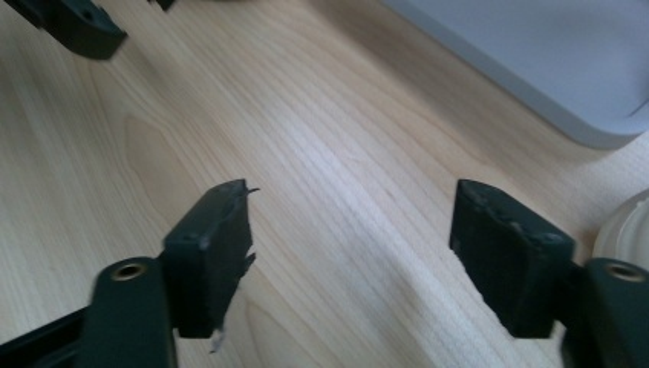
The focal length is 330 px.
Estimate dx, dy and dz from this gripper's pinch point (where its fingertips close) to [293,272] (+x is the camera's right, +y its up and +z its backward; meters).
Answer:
(-0.022, -0.032, -0.034)

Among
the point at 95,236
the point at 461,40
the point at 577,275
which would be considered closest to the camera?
the point at 577,275

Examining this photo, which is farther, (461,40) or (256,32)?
(256,32)

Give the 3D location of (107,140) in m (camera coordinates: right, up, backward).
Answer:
(-0.120, 0.024, -0.183)

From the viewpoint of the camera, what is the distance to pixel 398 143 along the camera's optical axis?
172 millimetres

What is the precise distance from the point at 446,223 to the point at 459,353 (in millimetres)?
53

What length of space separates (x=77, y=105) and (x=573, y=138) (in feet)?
0.904

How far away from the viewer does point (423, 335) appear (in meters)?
0.132

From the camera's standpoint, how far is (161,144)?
0.590 feet

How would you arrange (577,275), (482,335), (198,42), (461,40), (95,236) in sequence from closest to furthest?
1. (577,275)
2. (482,335)
3. (95,236)
4. (461,40)
5. (198,42)

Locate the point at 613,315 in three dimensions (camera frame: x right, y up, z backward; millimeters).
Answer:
(46, -21, -53)

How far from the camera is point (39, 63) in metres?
0.213

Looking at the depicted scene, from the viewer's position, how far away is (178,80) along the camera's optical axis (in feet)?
0.656

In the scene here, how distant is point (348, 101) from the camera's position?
0.609ft

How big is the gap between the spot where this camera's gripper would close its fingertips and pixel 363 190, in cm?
5.0

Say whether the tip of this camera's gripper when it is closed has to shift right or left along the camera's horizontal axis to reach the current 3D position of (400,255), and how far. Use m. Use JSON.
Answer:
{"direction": "right", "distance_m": 0.025}

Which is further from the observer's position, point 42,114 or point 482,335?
point 42,114

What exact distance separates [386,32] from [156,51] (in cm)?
14.7

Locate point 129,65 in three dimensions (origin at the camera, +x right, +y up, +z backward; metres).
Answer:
(-0.123, 0.075, -0.208)

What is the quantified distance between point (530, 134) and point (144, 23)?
249 millimetres

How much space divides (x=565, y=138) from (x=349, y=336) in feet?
0.475

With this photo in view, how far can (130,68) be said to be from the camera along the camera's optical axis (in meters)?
0.207

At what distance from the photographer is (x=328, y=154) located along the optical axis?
172mm

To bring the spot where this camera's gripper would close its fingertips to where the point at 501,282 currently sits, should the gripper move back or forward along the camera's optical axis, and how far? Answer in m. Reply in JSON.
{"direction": "back", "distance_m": 0.036}

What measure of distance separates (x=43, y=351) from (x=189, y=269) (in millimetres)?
29

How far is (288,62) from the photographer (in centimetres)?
20.2

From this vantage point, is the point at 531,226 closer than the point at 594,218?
Yes
